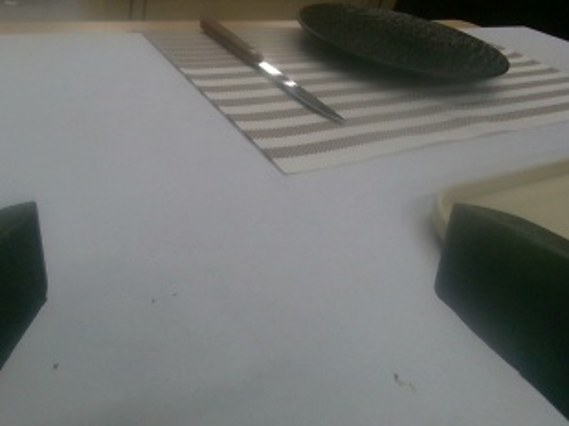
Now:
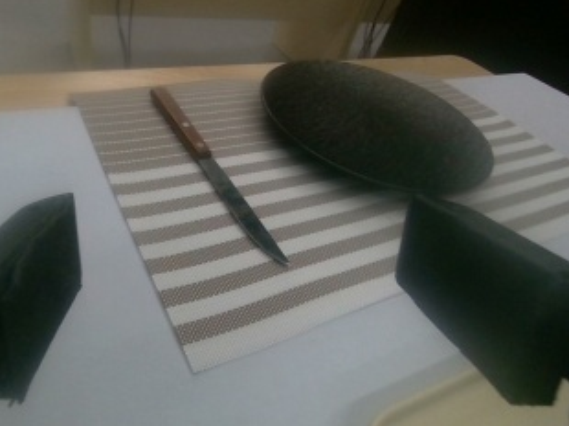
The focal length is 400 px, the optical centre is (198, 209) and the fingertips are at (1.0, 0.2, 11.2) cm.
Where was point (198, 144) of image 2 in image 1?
[252, 51]
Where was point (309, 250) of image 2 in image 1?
[359, 117]
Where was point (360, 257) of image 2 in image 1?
[403, 123]
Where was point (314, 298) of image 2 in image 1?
[371, 141]
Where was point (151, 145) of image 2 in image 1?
[210, 55]
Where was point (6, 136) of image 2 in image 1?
[87, 46]
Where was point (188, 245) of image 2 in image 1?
[258, 109]
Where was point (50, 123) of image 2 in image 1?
[120, 41]
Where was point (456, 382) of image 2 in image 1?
[511, 175]
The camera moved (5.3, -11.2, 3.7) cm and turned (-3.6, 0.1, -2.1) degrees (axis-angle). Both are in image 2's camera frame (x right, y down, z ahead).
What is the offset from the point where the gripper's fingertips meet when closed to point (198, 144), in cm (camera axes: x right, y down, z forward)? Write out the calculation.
Same point in image 1: (252, 51)
Lens distortion: small
Without the rotation = (252, 51) rotated by (3.6, -0.1, 2.1) degrees = (259, 23)
Parallax in y = 23 - 144 = -121 px
Pixels from centre = 23 - 209 = -186 px
Depth = (focal length * move down - pixels from centre * move ahead) / parallax = (400 * (-11.2) - (-186) * 3.7) / (-121) = (-4480 - (-688.2)) / (-121) = -3791.8 / (-121) = 31.3 cm
Right of the camera = (x - centre x) * depth / focal length = (198 - 198) * 31.3 / 400 = 0.0 cm
Down from the camera = (y - centre y) * depth / focal length = (144 - 209) * 31.3 / 400 = -5.1 cm
Offset = (right, down, depth) - fingertips = (0.0, -5.1, 31.3) - (1.0, 0.2, 11.2) = (-1.0, -5.3, 20.1) cm
If I closed now, would that point be between the fingertips? no
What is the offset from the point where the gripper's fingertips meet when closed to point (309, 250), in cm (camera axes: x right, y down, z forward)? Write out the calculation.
Same point in image 1: (359, 117)
Lens distortion: small
Without the rotation = (359, 117) rotated by (3.6, -0.1, 2.1) degrees = (365, 96)
Parallax in y = 96 - 250 = -154 px
Pixels from centre = 96 - 209 = -113 px
Depth = (focal length * move down - pixels from centre * move ahead) / parallax = (400 * (-11.2) - (-113) * 3.7) / (-154) = (-4480 - (-418.1)) / (-154) = -4061.9 / (-154) = 26.4 cm
Right of the camera = (x - centre x) * depth / focal length = (309 - 198) * 26.4 / 400 = 7.3 cm
Down from the camera = (y - centre y) * depth / focal length = (250 - 209) * 26.4 / 400 = 2.7 cm
Offset = (right, down, depth) - fingertips = (7.3, 2.7, 26.4) - (1.0, 0.2, 11.2) = (6.3, 2.5, 15.2) cm
If I closed now, would that point be between the fingertips? no
